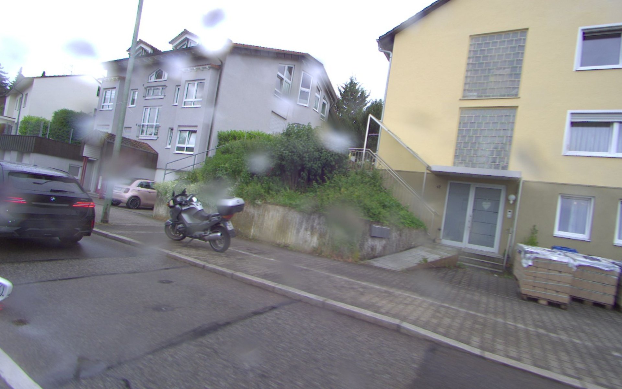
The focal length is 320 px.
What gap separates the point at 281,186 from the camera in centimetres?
1148

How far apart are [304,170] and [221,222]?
4.54m

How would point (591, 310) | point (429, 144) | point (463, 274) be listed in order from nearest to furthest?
point (591, 310), point (463, 274), point (429, 144)

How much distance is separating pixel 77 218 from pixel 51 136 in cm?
2459

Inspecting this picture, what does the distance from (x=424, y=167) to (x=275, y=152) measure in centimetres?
601

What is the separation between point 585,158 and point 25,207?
1461cm

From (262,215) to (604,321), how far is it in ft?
28.4

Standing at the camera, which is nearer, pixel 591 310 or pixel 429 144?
pixel 591 310

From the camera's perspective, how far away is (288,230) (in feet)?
32.7

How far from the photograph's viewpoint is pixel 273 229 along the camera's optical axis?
10.3 metres

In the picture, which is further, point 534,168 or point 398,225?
point 534,168

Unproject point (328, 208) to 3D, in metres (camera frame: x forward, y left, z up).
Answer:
(9.64, -0.50, -0.17)

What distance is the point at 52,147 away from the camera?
904 inches

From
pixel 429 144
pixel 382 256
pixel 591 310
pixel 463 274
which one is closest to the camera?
pixel 591 310

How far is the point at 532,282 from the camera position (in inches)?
269

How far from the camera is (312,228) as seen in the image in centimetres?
960

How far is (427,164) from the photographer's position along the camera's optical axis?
1274 cm

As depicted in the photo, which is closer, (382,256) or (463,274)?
(463,274)

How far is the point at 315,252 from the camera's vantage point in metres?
9.23

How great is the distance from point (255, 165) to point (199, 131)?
875 cm

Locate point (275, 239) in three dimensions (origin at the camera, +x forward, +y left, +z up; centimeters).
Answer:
(1014, 116, -111)

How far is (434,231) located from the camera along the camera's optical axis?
1246 cm

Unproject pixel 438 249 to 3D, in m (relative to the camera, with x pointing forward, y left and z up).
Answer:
(10.42, -4.11, -1.44)
